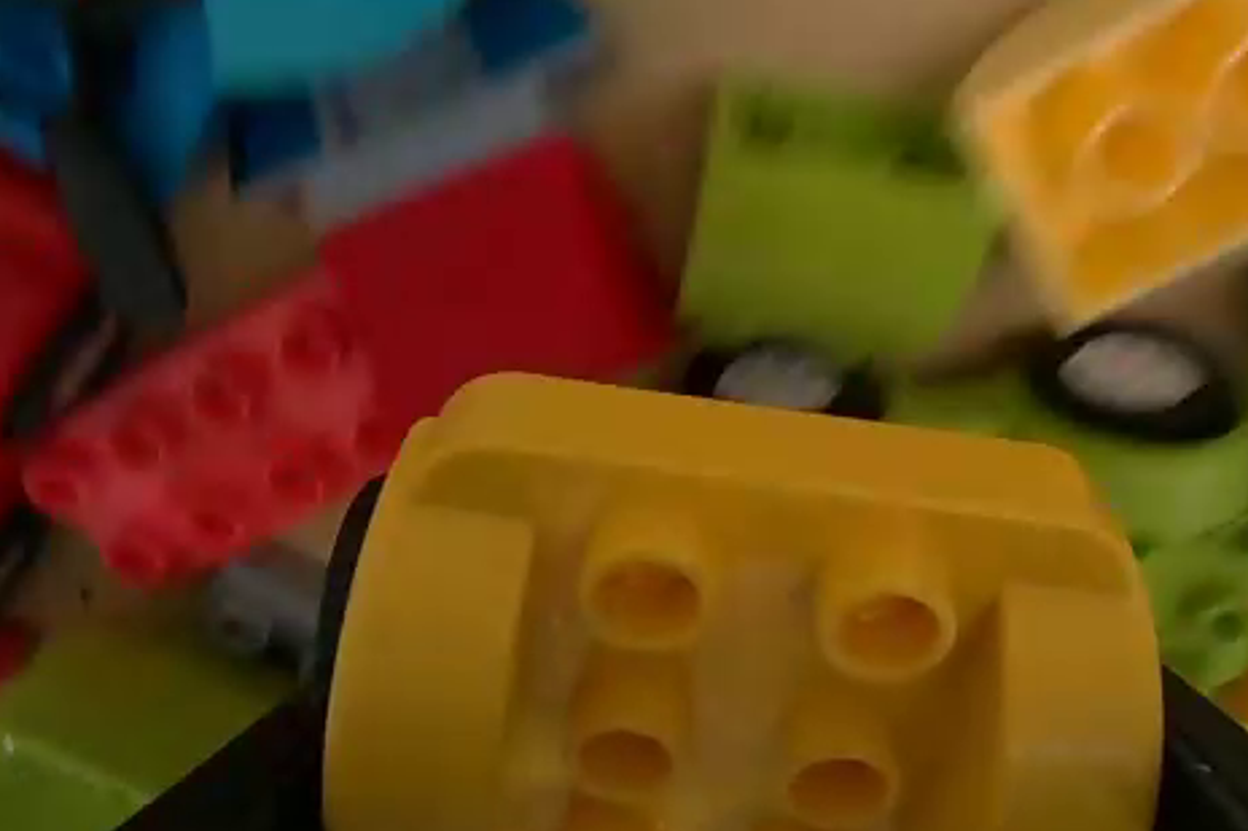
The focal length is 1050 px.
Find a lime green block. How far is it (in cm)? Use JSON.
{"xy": [843, 235], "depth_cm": 12.1}
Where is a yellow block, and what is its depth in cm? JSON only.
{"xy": [706, 673], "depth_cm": 7.1}
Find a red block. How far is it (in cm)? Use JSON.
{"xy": [251, 428], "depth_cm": 14.4}
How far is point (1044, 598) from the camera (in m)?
0.069
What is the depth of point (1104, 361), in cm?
14.1
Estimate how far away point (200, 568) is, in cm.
16.4
